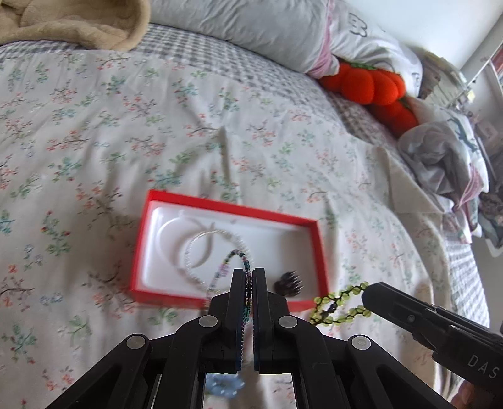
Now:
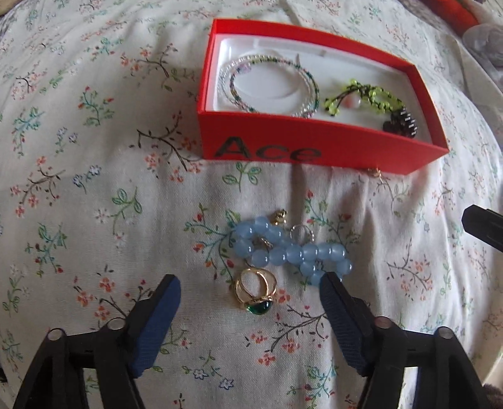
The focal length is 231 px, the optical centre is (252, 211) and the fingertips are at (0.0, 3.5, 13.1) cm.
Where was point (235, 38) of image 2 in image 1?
[165, 206]
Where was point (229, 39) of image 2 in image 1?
[160, 207]
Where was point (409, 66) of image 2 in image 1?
[313, 222]
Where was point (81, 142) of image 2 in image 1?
[45, 266]
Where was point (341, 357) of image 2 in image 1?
out of view
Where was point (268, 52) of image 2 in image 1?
[190, 221]
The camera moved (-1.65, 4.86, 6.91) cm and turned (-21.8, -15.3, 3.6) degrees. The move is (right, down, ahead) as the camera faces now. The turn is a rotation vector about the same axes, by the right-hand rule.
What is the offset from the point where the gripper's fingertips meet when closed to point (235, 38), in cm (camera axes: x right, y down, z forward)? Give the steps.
Same point in image 1: (165, 206)
Lens distortion: too large to triangulate
Depth by eye ≈ 13.7 cm
Right of the camera ≈ -1.3 cm
Down from the camera ≈ -13.0 cm
Offset = (right, down, depth) − fingertips = (-1.3, -13.0, 13.7) − (0.0, 3.5, 13.1) = (-1.3, -16.5, 0.6) cm
Would closing now pinch that exact spot? no
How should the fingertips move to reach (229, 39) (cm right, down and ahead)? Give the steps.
Same point in image 1: (160, 207)
Lens distortion: too large to triangulate
Depth by eye ≈ 13.6 cm
Right of the camera ≈ -1.7 cm
Down from the camera ≈ -12.8 cm
Offset = (right, down, depth) − fingertips = (-1.7, -12.8, 13.6) − (0.0, 3.5, 13.1) = (-1.7, -16.3, 0.5) cm
Would closing now pinch that exact spot? no
